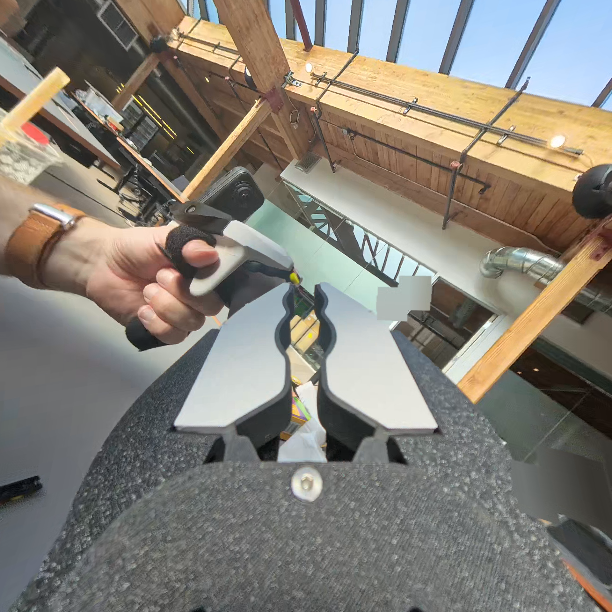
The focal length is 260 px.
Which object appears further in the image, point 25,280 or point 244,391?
point 25,280

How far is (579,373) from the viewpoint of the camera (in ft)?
9.987

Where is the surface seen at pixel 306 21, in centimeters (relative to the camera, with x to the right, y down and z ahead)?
(1.3, -470.0, 424.7)

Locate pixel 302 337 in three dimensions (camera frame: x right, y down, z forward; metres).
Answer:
(-0.065, 0.555, 4.543)

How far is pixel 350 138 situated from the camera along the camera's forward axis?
4.382 metres

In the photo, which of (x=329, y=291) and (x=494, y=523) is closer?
(x=494, y=523)

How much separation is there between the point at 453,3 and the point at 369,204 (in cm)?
238.3

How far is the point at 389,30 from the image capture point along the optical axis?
11.630 ft

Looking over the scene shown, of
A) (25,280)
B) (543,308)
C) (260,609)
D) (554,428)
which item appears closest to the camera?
(260,609)

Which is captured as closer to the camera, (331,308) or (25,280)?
(331,308)

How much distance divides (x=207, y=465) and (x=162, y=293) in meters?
0.180

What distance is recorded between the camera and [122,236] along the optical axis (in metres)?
0.213

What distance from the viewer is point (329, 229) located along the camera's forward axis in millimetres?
4800

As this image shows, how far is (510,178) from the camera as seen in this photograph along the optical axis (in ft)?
8.673

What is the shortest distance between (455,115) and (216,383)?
4.027 meters

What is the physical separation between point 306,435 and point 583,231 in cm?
416.8

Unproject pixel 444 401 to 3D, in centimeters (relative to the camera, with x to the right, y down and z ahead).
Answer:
(3.8, 2.6, 7.0)

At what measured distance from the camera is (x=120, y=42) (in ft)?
16.102

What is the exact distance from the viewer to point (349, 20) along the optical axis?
3766mm

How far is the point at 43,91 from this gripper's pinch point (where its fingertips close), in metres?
0.399

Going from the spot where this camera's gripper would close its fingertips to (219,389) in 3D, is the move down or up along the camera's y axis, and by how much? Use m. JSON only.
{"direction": "down", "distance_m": 0.034}

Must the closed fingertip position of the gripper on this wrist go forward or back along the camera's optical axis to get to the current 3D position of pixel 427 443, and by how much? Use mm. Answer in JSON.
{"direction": "back", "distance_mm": 83}

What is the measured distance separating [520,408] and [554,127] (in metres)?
3.039

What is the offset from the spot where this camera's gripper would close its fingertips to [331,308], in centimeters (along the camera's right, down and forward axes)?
(1.1, 1.1, -3.7)

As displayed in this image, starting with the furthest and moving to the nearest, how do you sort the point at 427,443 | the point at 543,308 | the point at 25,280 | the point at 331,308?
the point at 543,308 > the point at 25,280 > the point at 331,308 > the point at 427,443

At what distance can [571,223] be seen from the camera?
2915 millimetres

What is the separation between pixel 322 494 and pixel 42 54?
7.556 metres
